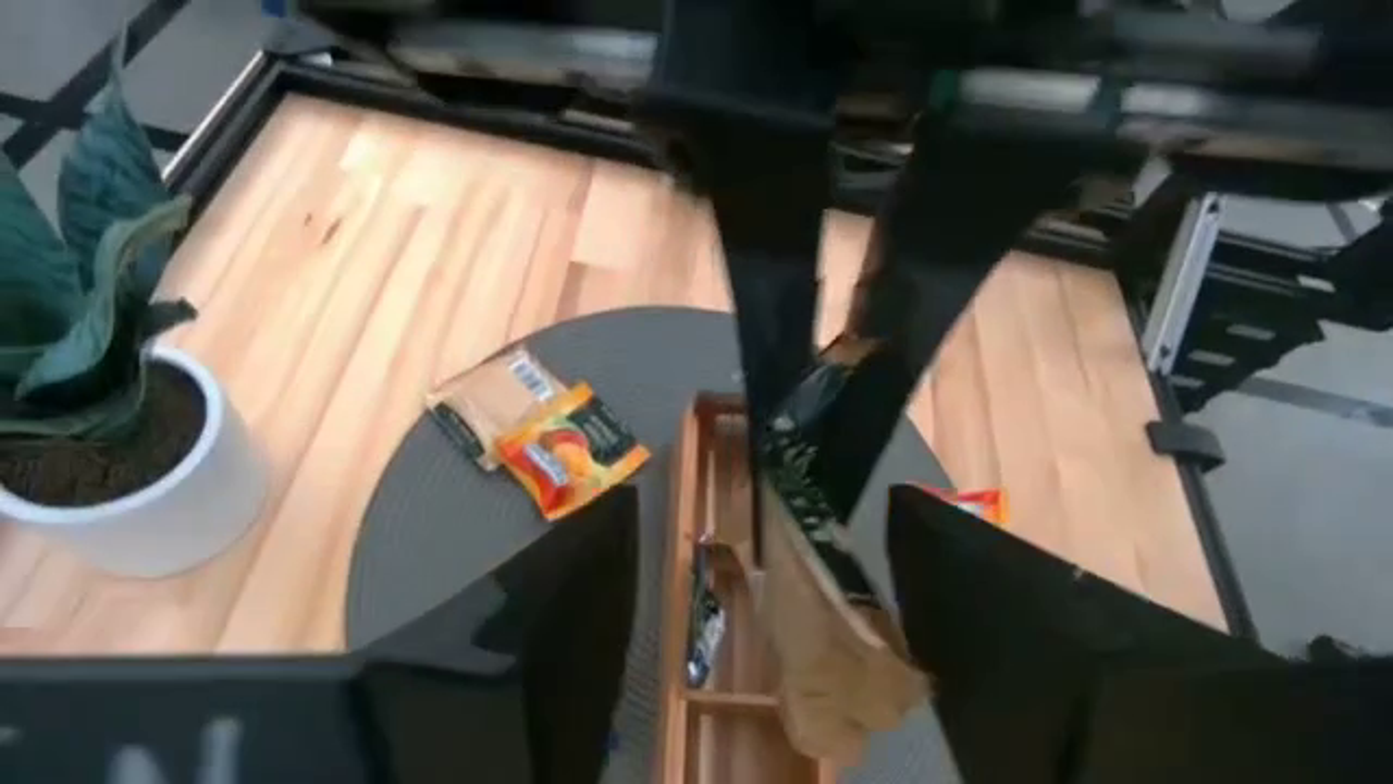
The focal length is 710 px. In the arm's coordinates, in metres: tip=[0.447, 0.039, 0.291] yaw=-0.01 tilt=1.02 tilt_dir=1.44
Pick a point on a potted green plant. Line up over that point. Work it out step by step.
Potted green plant: pixel (133, 471)
Going straight down, the gripper lands at: (767, 521)
Offset right in the image ~ -0.229 m
Offset up in the image ~ 0.113 m
Image right, in the arm's axes = (cos(yaw), sin(yaw)) = (cos(-0.01), sin(-0.01)) = (1.000, -0.010)
Image up, in the arm's axes = (-sin(yaw), cos(yaw)) = (0.010, 1.000)
Move = offset right * image right + offset up * image up = -0.229 * (1.000, -0.010) + 0.113 * (0.010, 1.000) = (-0.228, 0.115) m
Goal = tip + move = (0.447, 0.039) + (-0.228, 0.115) = (0.219, 0.154) m
Length of the move = sqrt((-0.228)**2 + 0.115**2) = 0.255 m
Lined up already (within 0.02 m)? 0.255 >= 0.02, so no
